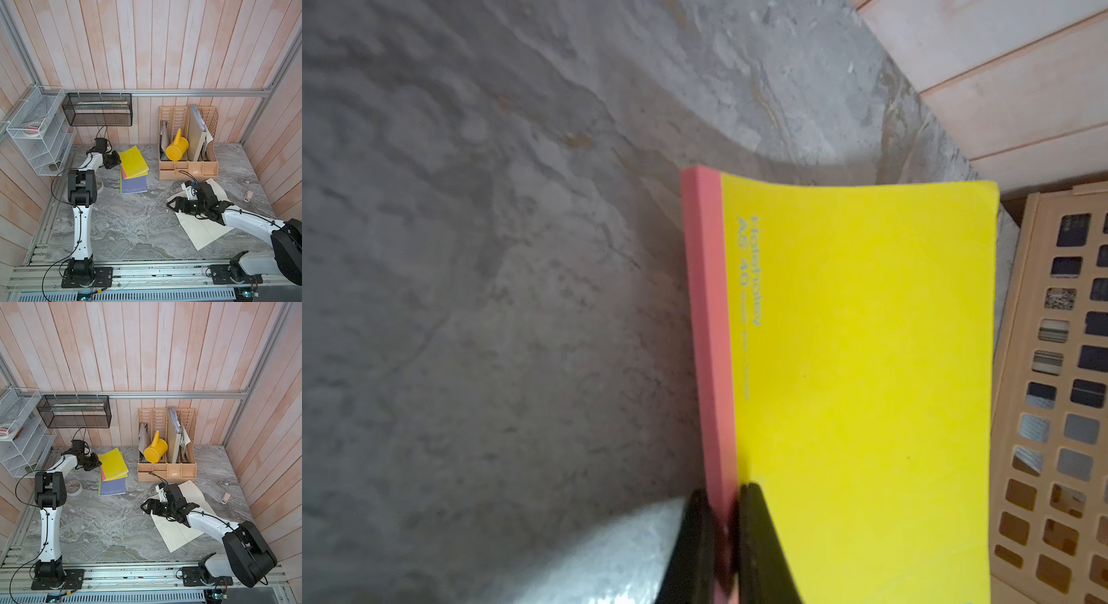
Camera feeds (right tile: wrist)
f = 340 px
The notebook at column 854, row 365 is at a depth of 0.12 m.
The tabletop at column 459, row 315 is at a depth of 0.07 m.
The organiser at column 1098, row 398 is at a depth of 0.19 m.
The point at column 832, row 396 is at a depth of 0.11 m.
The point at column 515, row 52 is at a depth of 0.07 m.
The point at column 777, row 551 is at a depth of 0.07 m.
